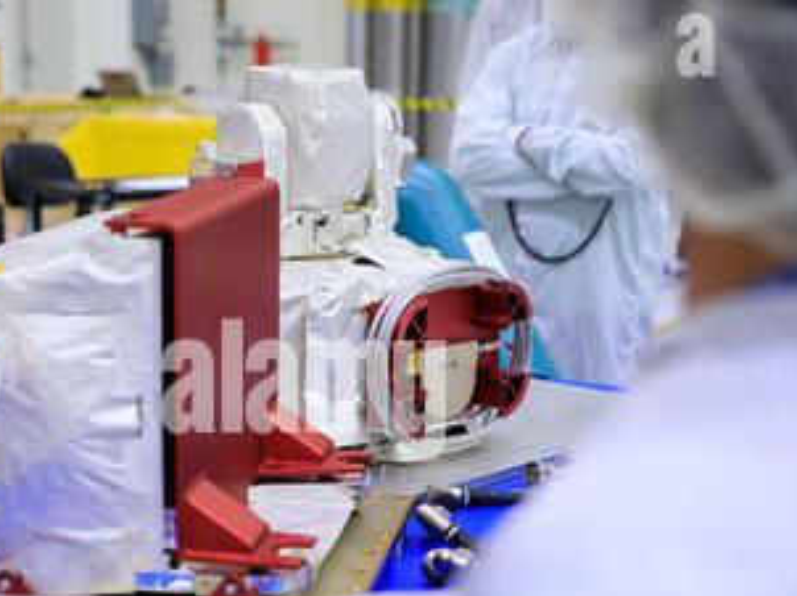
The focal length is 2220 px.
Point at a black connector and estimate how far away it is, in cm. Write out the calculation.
Position in the image: (471, 497)
Edge pixels: (423, 497), (526, 497)
Apparent size = 526 - 423 = 103 px
True size ≈ 13.9 cm
Distance from the camera = focal length * true size / apparent size = 2220 * 13.9 / 103 = 299.6 cm
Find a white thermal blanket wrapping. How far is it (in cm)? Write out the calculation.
Position in the image: (46, 412)
Edge pixels: (40, 592), (54, 230)
Apparent size = sqrt((54 - 40)^2 + (592 - 230)^2) = 362 px
True size ≈ 39.7 cm
Distance from the camera = focal length * true size / apparent size = 2220 * 39.7 / 362 = 243.5 cm
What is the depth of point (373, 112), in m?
3.375
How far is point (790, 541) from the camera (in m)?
1.702
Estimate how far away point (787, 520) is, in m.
1.704
